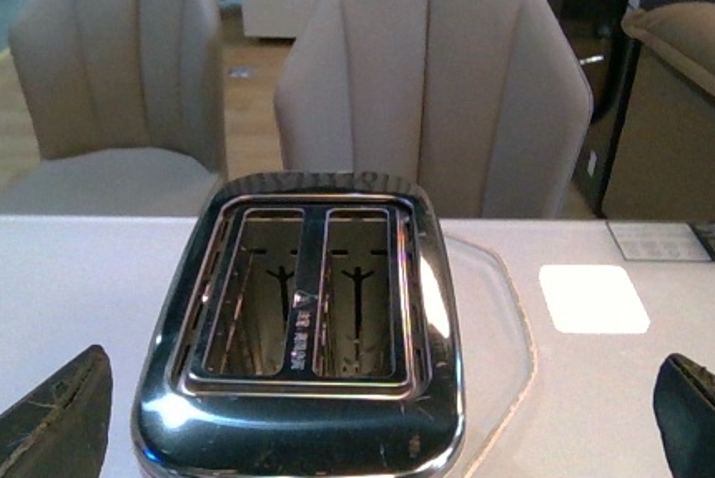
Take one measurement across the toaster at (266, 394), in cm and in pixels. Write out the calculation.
Real size ≈ 14.8 cm
Endpoints: (137, 394), (463, 394)
Size in pixels = 463 − 137 = 326 px
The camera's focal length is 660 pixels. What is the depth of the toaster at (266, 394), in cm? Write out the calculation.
Depth = focal length × real size / size in pixels = 660 × 14.8 / 326 = 30.0 cm
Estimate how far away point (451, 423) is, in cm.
28.5
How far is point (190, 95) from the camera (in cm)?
141.3
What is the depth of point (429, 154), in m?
1.160
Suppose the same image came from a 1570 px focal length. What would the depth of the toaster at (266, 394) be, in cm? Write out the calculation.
Depth = focal length × real size / size in pixels = 1570 × 14.8 / 326 = 71.3 cm
